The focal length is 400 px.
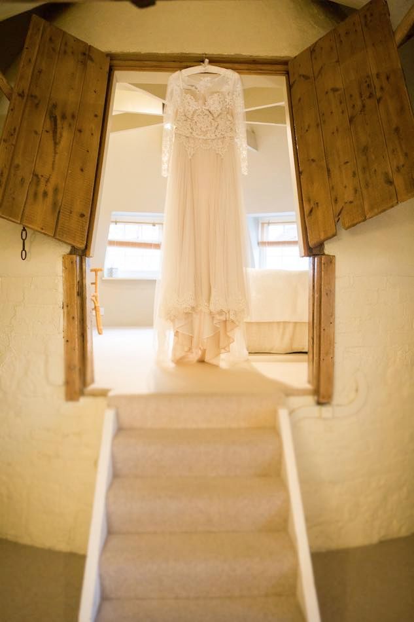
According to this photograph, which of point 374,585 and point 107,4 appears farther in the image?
point 107,4

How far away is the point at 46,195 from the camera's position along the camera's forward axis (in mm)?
2033

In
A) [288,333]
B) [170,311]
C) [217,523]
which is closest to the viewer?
[217,523]

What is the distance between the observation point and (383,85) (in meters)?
2.05

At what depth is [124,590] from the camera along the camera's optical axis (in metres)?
1.63

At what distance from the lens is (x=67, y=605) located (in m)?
1.79

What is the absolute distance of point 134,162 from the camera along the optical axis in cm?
574

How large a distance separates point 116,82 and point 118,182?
346cm

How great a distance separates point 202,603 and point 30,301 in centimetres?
167

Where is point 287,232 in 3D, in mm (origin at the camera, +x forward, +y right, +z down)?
(6457, 1298, -1272)

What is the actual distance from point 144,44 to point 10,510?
2.76 meters

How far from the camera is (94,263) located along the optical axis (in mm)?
5918

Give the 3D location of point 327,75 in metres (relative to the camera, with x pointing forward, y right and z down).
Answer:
(2.17, 0.65, -1.28)

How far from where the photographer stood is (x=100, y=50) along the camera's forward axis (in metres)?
2.29

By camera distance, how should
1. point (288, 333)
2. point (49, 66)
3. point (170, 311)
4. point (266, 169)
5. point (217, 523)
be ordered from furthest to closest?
point (266, 169) → point (288, 333) → point (170, 311) → point (49, 66) → point (217, 523)

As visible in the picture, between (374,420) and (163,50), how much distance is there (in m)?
2.44

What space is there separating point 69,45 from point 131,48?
0.35 metres

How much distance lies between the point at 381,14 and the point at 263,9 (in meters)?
0.68

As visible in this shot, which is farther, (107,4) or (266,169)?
(266,169)

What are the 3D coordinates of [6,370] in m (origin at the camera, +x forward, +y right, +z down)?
(2.23, -1.12, 0.33)

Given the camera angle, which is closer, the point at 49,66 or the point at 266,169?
the point at 49,66

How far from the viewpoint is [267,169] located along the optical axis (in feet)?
19.4

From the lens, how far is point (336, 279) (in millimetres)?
2205
